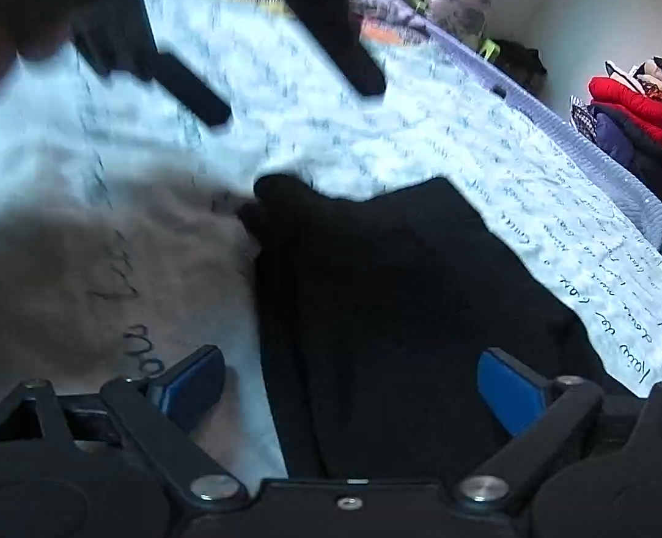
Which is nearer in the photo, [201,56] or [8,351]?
[8,351]

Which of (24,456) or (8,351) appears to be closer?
(24,456)

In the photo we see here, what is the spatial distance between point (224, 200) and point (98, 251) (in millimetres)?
85

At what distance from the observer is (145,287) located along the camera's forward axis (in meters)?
0.18

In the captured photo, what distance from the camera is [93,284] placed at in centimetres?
16.9

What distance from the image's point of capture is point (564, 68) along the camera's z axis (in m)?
2.48

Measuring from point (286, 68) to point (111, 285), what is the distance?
1.254 feet

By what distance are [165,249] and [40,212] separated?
2.59 inches

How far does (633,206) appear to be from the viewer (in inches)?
39.26

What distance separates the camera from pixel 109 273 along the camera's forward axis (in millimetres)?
177

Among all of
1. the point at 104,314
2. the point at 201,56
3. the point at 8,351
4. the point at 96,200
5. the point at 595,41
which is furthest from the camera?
the point at 595,41

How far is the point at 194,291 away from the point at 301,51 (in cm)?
47.3

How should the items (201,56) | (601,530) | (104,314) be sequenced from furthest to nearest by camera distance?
(201,56), (104,314), (601,530)

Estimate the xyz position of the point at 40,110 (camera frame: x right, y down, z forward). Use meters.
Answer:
(-0.186, -0.098, 0.232)

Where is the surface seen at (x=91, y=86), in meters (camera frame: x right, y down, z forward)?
(-0.174, -0.129, 0.275)

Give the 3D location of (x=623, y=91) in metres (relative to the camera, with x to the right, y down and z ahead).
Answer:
(1.389, -0.840, 1.708)

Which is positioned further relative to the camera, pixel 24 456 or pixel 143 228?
pixel 143 228

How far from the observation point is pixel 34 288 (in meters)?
0.15

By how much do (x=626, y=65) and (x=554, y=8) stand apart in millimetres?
713

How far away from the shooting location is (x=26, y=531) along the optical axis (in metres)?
0.04

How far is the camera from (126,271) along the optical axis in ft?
0.60

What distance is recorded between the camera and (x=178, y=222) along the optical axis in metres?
0.22

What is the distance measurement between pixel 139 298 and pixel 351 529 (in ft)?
0.50
